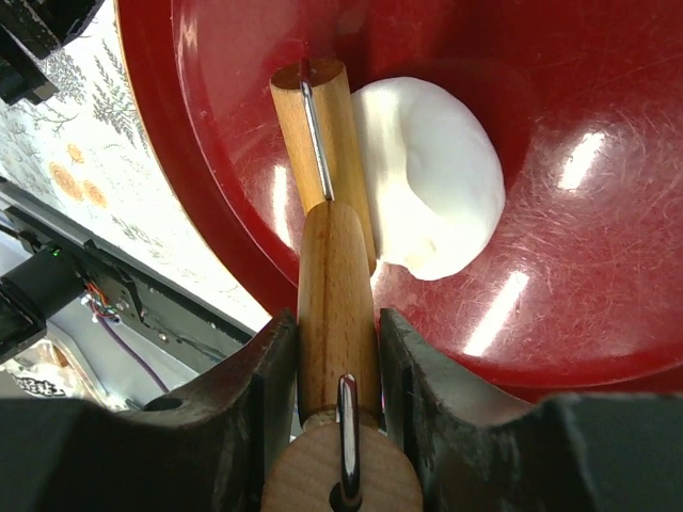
Query: What's the range from the camera to the surface at 169,370?
[a] 0.577m [b] 0.989m
Result: a
Query: Depth reading at the surface at 207,192?
[a] 0.429m [b] 0.656m [c] 0.280m
Result: c
Query: What's the front-to-back distance from the surface at 181,83 to the surface at 5,284, relative to the camera?
[a] 0.069m [b] 0.101m [c] 0.217m [d] 0.148m
Result: c
